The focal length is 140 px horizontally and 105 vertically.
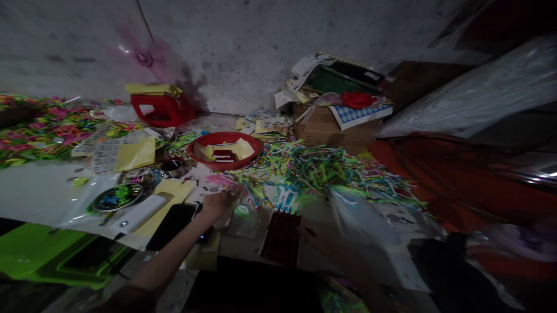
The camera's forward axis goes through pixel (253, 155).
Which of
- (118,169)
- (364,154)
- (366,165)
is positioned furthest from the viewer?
(364,154)

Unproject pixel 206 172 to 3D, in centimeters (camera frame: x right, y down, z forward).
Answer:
(-22.7, 10.8, 64.8)

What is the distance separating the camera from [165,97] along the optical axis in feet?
2.713

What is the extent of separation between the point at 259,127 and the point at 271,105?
0.990 feet

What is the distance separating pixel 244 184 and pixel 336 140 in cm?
57.6

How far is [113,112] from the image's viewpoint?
0.914 m

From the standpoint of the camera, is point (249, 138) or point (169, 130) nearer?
point (249, 138)

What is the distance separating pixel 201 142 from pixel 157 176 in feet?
0.965

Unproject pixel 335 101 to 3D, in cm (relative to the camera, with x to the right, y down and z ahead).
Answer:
(35.5, -31.5, 58.9)

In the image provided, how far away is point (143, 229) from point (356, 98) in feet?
3.219

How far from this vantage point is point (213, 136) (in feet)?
2.482

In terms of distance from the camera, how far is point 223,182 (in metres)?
0.537

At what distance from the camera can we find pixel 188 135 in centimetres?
92.4

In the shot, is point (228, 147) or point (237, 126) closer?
point (228, 147)

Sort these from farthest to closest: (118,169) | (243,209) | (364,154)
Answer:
(364,154) > (118,169) > (243,209)

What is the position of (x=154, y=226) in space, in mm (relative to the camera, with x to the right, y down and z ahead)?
(-312, 294, 425)

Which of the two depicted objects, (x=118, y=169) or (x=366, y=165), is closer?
(x=118, y=169)

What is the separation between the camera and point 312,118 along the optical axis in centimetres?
68.0

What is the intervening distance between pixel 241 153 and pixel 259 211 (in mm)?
379

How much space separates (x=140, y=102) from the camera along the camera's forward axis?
0.826m

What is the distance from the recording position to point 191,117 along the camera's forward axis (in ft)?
3.606

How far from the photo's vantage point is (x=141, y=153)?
706mm

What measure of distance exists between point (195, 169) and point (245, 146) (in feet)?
1.005
